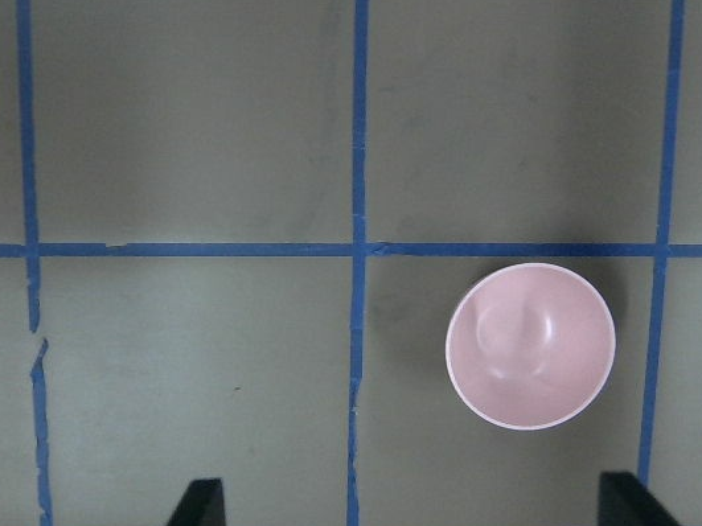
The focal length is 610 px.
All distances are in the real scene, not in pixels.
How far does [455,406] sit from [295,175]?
8.64 inches

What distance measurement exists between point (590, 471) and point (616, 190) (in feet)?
0.74

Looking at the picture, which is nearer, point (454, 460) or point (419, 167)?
point (419, 167)

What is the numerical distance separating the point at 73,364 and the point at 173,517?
1.264 ft

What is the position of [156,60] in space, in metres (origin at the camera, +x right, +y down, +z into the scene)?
(-0.139, -0.145, 0.443)

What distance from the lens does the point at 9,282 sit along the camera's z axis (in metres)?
0.46

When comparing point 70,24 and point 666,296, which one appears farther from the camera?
point 666,296

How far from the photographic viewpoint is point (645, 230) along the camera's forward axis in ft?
1.54

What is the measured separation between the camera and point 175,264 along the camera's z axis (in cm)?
46.2

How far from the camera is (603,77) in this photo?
1.489ft

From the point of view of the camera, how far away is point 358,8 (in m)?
0.44

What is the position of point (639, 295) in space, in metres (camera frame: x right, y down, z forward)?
(0.226, 0.025, 0.477)

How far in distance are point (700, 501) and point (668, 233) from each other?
0.23 meters

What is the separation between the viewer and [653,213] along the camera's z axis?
1.537 feet

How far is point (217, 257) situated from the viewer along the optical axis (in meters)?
0.46

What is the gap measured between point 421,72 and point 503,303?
0.18 meters

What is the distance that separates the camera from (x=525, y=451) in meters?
0.49

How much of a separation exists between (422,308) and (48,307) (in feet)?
0.93

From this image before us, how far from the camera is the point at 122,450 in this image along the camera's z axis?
0.48 metres

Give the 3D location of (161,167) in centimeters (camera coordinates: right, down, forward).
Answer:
(-13.8, -7.0, 45.3)
